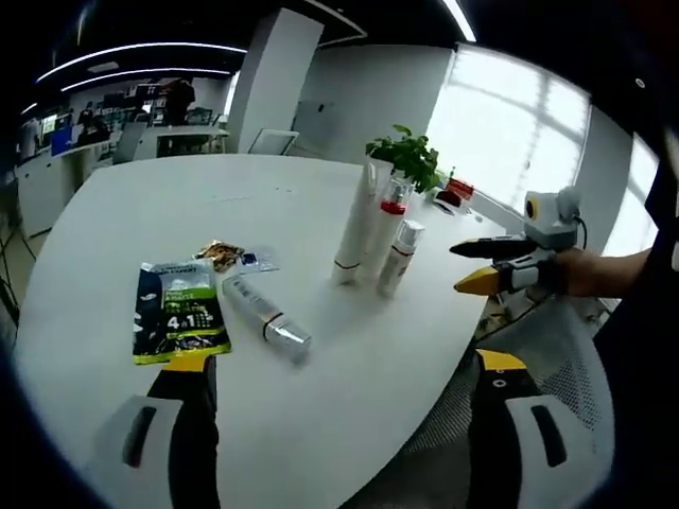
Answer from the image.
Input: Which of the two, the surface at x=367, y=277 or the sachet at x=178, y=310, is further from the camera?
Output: The surface at x=367, y=277
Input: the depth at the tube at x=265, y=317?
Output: ~0.21 m
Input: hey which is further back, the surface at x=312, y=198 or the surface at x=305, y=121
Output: The surface at x=305, y=121
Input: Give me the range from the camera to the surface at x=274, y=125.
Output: ~2.57 m
